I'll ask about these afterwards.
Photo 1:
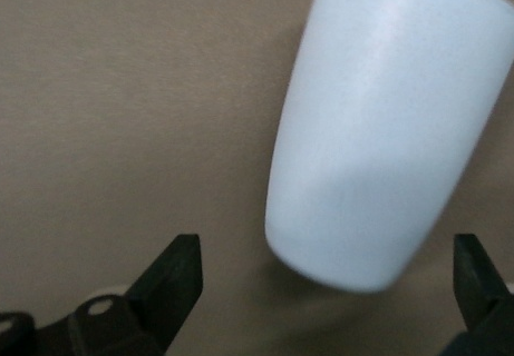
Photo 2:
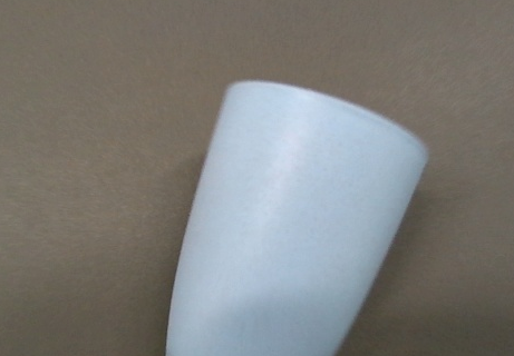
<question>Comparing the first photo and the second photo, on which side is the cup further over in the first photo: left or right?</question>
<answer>right</answer>
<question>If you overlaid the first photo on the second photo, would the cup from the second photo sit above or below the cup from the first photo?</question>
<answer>below</answer>
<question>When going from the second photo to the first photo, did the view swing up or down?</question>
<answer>down</answer>
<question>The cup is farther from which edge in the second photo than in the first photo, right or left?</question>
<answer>right</answer>
